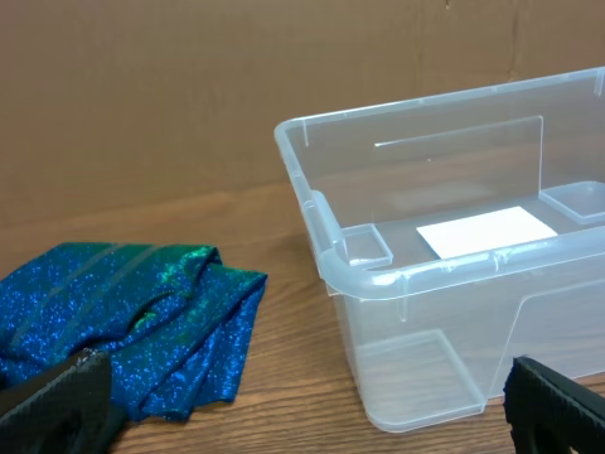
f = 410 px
> What depth does the camera see the brown cardboard wall at (155, 88) at, in mm?
544 millimetres.
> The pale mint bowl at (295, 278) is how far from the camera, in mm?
Not in frame.
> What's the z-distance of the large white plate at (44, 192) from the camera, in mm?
Not visible.
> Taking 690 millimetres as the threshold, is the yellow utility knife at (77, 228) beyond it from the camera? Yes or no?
Yellow utility knife not found.
